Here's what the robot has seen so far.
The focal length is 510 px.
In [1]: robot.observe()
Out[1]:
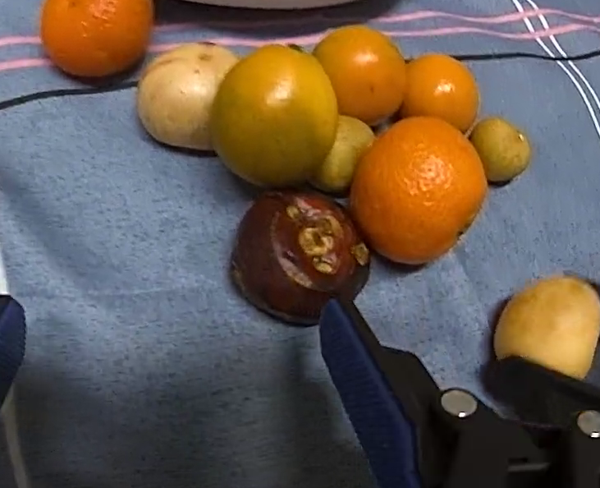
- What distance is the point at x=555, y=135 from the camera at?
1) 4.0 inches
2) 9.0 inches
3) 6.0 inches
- 2
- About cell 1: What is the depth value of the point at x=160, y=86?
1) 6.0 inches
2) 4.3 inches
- 1
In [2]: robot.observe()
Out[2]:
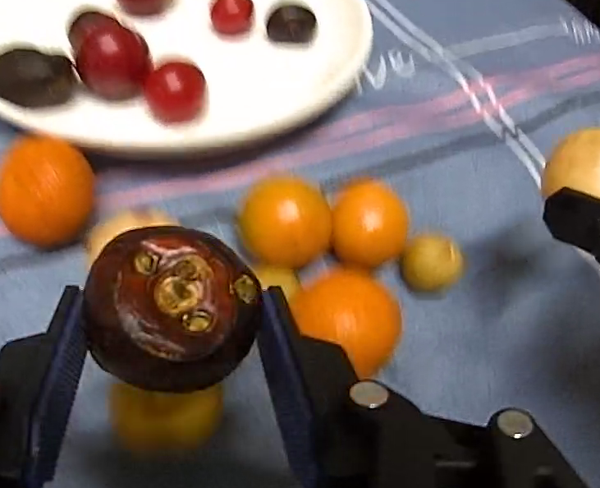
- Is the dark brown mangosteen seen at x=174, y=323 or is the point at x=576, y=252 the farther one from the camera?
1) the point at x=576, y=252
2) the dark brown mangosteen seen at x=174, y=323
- 1
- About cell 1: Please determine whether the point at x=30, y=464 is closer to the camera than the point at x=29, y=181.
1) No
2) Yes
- 2
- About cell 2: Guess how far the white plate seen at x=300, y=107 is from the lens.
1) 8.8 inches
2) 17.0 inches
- 1
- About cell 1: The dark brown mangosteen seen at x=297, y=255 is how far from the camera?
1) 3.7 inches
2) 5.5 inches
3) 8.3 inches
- 2
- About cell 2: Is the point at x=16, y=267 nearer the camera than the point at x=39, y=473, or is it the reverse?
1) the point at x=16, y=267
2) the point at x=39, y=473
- 2
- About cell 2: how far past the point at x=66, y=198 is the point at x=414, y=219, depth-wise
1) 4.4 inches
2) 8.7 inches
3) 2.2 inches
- 3
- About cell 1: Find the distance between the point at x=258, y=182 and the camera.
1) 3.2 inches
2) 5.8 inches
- 2
